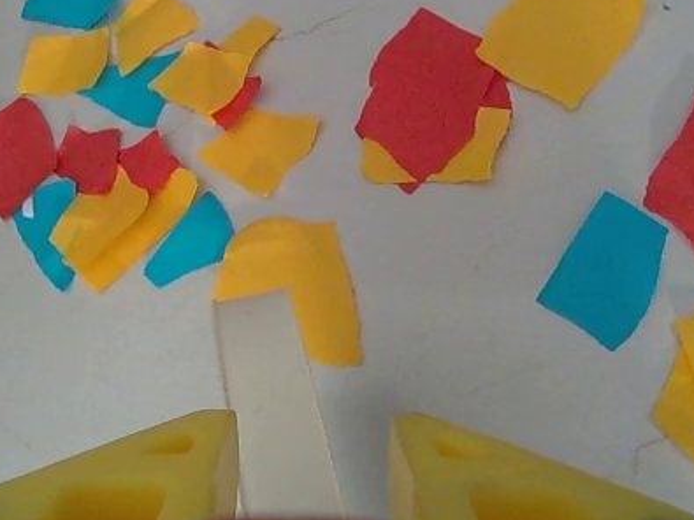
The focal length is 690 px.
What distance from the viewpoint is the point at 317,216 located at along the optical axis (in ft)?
1.06

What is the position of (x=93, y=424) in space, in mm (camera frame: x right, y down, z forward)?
(-116, 75, 316)

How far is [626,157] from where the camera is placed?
305 millimetres

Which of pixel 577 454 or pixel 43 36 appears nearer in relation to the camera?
pixel 577 454

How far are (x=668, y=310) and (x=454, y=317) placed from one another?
0.275 feet

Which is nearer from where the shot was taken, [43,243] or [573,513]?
[573,513]

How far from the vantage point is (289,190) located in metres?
0.33

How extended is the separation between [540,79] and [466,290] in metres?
0.11

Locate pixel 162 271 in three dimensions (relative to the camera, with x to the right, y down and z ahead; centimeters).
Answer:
(-8.9, 0.5, 33.1)

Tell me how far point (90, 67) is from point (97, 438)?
0.20 m

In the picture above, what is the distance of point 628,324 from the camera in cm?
28.5

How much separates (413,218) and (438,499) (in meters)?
0.25

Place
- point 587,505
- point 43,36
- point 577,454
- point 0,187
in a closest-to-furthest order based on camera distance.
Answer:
point 587,505
point 577,454
point 0,187
point 43,36

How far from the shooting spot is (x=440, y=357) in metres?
0.30

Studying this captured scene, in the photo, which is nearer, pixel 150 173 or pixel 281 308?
pixel 281 308

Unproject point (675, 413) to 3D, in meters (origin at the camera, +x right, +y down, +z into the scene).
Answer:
(0.123, 0.057, 0.272)

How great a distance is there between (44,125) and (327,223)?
17.6cm

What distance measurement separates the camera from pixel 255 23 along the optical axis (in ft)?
1.19

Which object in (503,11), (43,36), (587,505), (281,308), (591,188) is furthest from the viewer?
(43,36)

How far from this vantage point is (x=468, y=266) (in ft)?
1.00

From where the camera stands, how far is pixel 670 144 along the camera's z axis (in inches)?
11.90

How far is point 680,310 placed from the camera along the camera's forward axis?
0.28 metres

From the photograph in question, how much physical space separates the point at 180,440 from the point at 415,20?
0.30m
